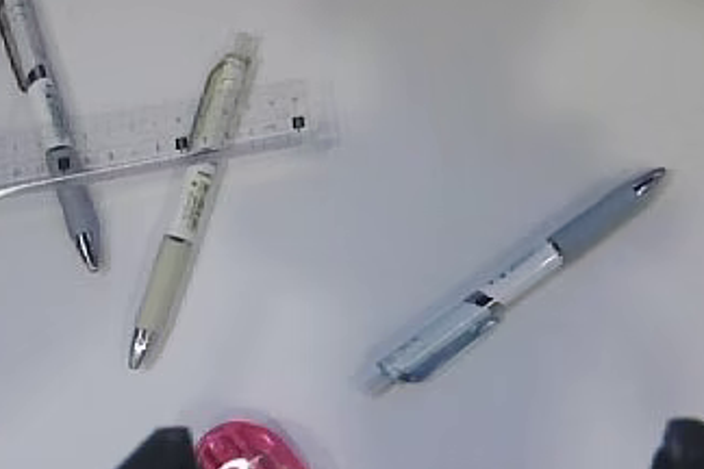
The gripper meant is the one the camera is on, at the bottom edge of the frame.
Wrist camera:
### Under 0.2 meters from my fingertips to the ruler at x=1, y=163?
No

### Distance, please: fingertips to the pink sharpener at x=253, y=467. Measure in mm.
Estimated at 293 millimeters.

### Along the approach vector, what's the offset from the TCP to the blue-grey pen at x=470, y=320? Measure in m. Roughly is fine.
0.26 meters.

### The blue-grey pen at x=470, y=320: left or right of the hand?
I'd say right.

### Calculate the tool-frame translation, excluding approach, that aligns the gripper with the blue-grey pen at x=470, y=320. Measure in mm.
Move the gripper 25 millimeters right and 131 millimeters down.

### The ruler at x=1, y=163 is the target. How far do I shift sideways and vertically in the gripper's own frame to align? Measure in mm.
Aligning the claw with the ruler at x=1, y=163 in the tool frame takes 171 millimeters left and 90 millimeters down.

